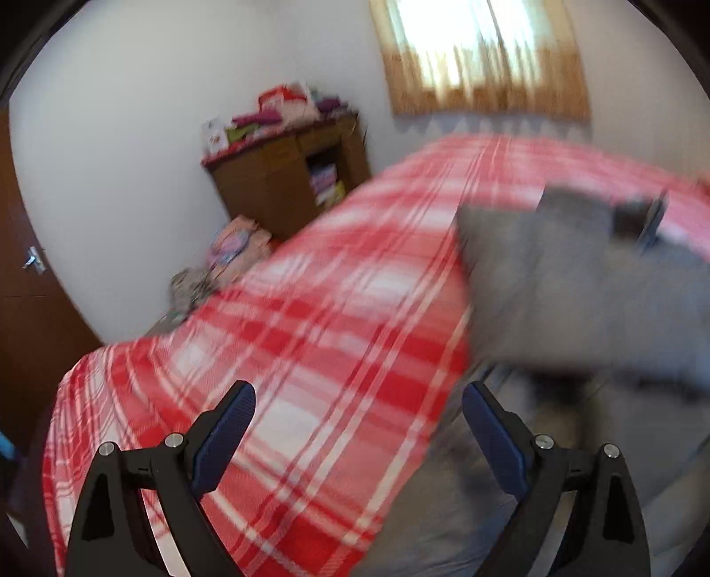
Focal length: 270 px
brown desk pixel:
289,177
